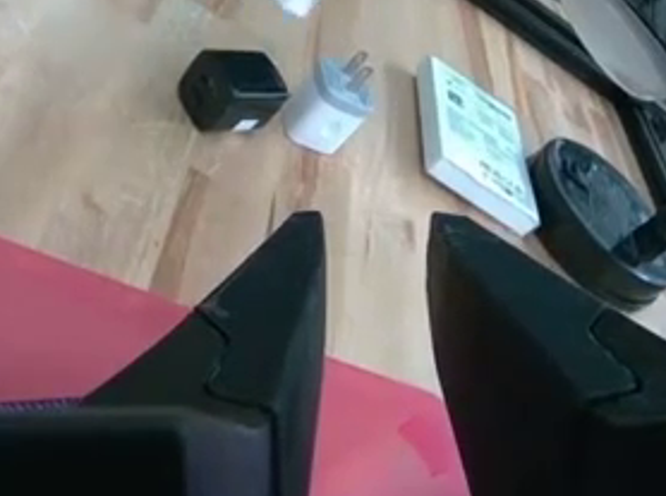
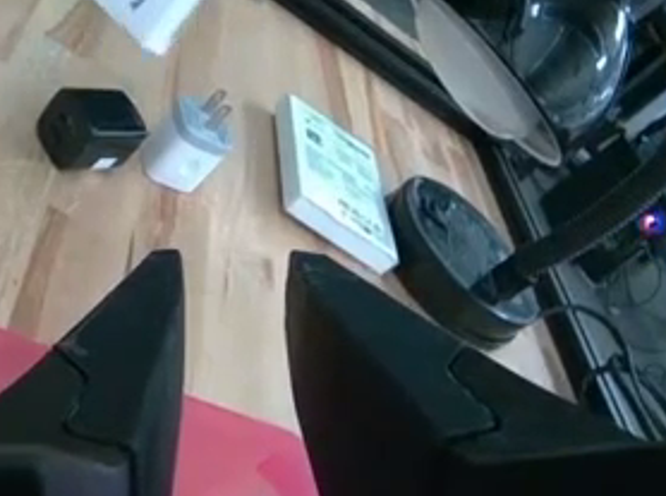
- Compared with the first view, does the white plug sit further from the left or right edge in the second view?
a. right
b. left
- a. right
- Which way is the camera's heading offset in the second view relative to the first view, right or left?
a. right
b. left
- a. right
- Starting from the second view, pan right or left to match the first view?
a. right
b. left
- b. left
